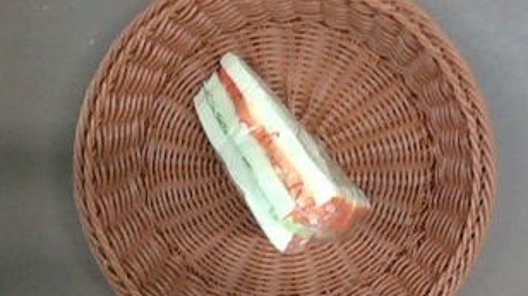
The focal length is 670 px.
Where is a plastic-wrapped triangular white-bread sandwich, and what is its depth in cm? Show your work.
Position in the image: (302, 199)
Edges: (237, 186), (302, 128)
Apparent size = √((302 − 237)² + (186 − 128)²) = 87 px
Actual size ≈ 5.6 cm
Depth = focal length × actual size ÷ apparent size = 670 × 5.6 ÷ 87 = 43.1 cm
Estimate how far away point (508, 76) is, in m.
0.502
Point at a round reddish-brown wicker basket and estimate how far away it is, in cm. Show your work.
Position in the image: (355, 59)
Edges: (74, 167), (494, 167)
Apparent size = 494 − 74 = 420 px
Actual size ≈ 29.1 cm
Depth = focal length × actual size ÷ apparent size = 670 × 29.1 ÷ 420 = 46.4 cm
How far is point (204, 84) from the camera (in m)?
0.478
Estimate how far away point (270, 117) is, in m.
0.426
